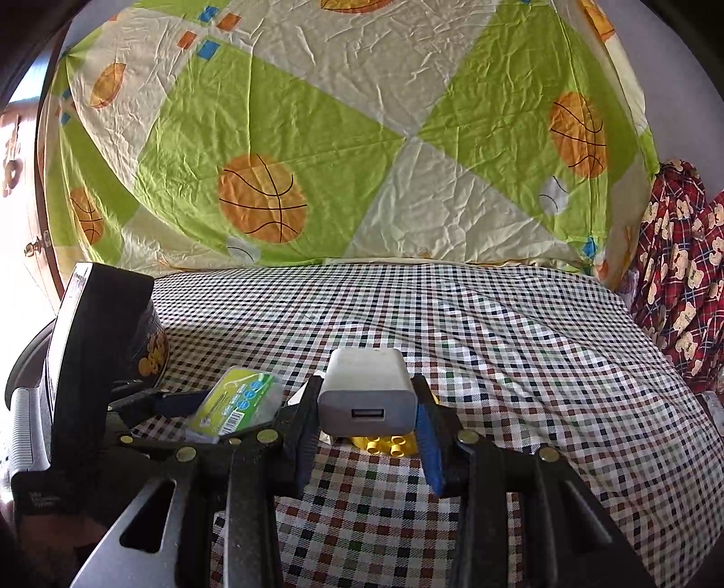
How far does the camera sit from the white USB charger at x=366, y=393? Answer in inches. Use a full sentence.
The estimated depth of the white USB charger at x=366, y=393 from the camera is 4.0 in.
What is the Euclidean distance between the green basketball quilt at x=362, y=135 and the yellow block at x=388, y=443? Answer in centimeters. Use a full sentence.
In the real scene, the green basketball quilt at x=362, y=135 and the yellow block at x=388, y=443 are separated by 38.7 cm, point to point.
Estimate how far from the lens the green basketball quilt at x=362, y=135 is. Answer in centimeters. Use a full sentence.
The green basketball quilt at x=362, y=135 appears at a camera distance of 34.6 cm.
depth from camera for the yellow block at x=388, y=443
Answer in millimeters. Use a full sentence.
The yellow block at x=388, y=443 appears at a camera distance of 164 mm.
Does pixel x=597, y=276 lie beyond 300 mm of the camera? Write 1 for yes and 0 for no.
1
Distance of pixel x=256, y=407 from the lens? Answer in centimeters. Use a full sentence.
In this image, the depth of pixel x=256, y=407 is roughly 17.4 cm.
